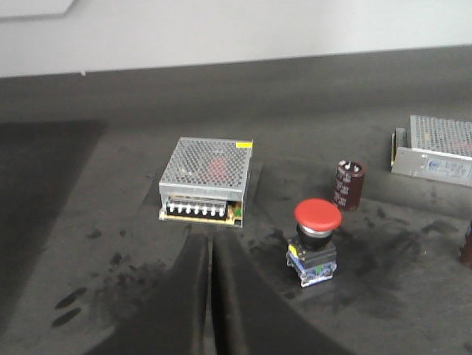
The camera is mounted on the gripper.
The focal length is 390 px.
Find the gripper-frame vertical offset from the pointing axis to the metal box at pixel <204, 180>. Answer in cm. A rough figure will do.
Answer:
11 cm down
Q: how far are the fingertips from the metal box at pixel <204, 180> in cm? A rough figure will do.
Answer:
Approx. 32 cm
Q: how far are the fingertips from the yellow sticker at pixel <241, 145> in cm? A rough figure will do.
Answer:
Approx. 39 cm
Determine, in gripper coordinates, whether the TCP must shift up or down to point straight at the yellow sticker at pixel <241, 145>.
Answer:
Down
